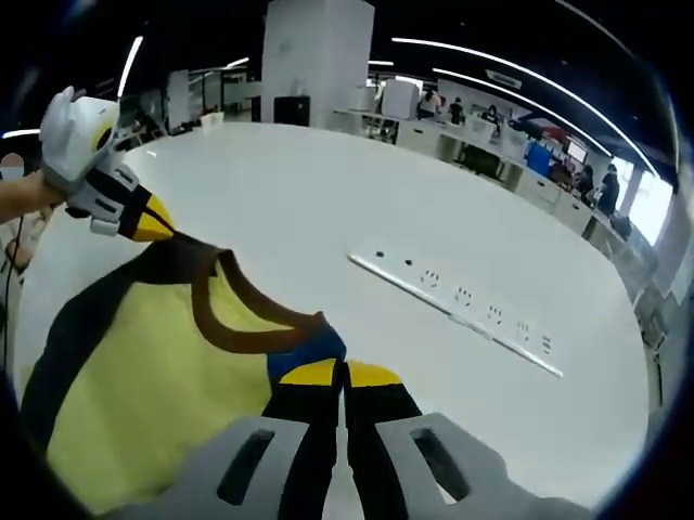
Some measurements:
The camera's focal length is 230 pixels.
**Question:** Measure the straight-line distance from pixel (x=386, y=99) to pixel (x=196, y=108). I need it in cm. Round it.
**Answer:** 566

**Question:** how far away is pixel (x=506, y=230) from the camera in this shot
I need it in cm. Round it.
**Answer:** 35

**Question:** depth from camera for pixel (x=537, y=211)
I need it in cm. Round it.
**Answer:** 47

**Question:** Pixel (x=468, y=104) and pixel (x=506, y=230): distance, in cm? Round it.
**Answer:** 670

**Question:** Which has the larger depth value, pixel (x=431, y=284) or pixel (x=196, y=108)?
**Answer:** pixel (x=196, y=108)

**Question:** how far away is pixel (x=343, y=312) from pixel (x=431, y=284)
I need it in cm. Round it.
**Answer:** 10

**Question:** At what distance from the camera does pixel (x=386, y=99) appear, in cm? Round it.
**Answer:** 174

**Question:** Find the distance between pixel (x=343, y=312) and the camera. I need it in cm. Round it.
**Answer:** 19

